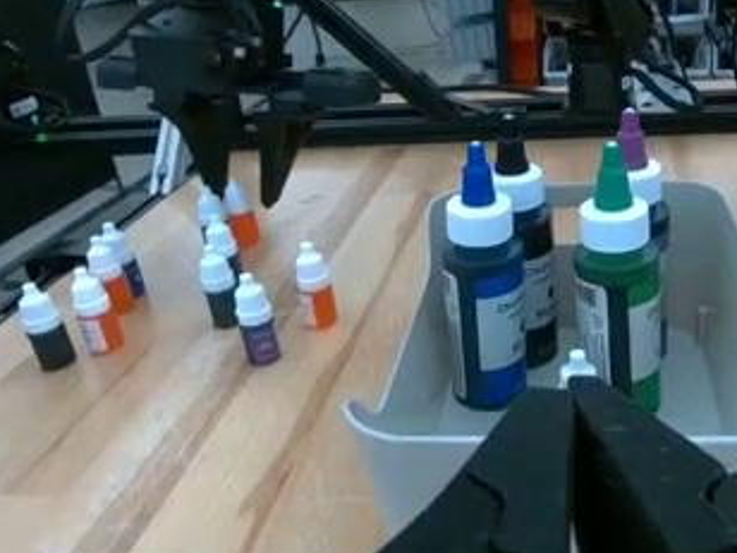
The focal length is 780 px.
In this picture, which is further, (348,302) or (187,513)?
(348,302)

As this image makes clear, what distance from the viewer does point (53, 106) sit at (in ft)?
2.833

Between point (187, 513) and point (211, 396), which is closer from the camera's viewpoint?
point (187, 513)

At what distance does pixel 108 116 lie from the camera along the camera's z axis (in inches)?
33.95

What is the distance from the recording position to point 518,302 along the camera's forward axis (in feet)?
1.054

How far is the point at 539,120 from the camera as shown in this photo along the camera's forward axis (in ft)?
2.246

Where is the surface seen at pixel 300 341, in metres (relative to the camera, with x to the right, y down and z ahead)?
(-0.035, 0.035, 0.437)

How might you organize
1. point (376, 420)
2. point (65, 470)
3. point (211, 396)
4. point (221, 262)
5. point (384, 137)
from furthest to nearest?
point (384, 137) > point (221, 262) > point (211, 396) > point (65, 470) > point (376, 420)

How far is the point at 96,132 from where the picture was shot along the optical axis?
0.834 m

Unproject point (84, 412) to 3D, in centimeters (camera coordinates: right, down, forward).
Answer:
(-13.7, 6.7, 40.9)

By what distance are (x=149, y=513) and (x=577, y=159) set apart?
1.464 ft

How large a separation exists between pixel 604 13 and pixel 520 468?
61.9 centimetres

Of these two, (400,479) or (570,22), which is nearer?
(400,479)

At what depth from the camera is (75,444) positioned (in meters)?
0.386

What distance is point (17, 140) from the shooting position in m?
0.845

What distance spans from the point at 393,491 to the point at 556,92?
601 mm

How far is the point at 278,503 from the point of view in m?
0.325

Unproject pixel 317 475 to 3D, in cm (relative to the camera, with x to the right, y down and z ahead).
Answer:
(-2.0, 8.4, 33.5)

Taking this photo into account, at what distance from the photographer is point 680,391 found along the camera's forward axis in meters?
0.327

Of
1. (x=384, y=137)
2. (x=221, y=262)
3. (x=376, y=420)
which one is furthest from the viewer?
(x=384, y=137)

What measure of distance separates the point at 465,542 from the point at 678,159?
605mm

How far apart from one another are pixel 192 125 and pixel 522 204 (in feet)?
0.900

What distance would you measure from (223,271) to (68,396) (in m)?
0.100
